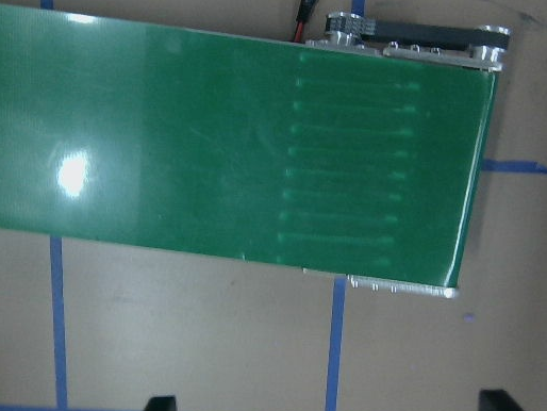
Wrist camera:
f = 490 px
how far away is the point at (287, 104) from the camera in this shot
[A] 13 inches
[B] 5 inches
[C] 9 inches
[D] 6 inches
A
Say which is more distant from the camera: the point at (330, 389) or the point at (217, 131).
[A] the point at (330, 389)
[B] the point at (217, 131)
A
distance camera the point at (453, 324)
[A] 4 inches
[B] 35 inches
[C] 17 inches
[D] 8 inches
C
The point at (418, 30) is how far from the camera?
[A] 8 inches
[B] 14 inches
B
